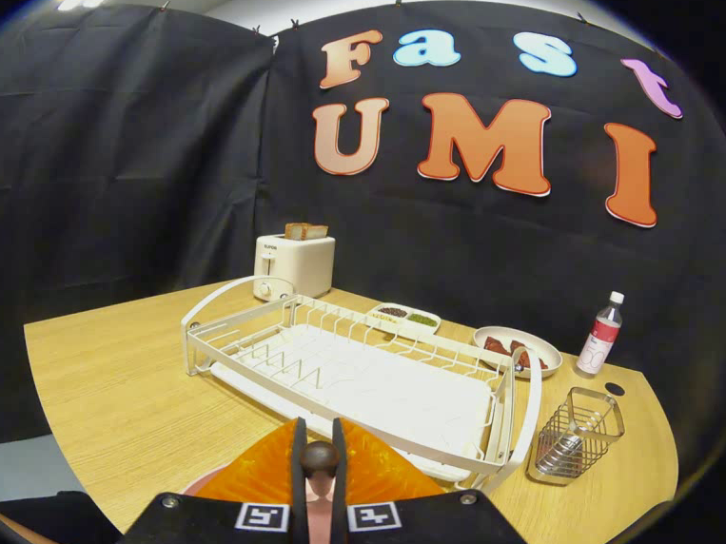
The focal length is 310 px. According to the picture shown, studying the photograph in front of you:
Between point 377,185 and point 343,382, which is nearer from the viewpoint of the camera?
point 343,382

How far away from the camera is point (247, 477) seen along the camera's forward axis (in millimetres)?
75

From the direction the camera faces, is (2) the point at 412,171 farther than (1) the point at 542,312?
Yes

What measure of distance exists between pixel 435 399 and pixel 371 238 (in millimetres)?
604

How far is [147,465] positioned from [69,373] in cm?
22.8

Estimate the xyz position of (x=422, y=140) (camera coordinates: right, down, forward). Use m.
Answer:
(0.172, -0.407, 0.764)

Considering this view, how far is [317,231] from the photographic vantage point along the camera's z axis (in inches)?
27.78

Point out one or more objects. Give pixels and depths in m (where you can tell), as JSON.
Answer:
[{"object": "dish rack", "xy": [356, 377], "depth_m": 0.398}, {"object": "orange plate", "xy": [262, 476], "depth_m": 0.077}, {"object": "spoon", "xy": [320, 474]}]

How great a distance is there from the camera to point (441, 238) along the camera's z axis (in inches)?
30.64

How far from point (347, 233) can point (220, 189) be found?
1.571 ft

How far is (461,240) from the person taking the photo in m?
0.750

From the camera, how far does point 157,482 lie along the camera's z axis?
153 mm

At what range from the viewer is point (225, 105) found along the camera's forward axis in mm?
881

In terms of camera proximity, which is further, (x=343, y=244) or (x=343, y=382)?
(x=343, y=244)

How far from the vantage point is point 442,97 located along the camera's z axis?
2.332ft

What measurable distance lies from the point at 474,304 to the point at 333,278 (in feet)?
1.431

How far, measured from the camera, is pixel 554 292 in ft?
2.102

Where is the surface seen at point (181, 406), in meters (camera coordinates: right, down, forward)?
(-0.192, 0.165, 0.263)
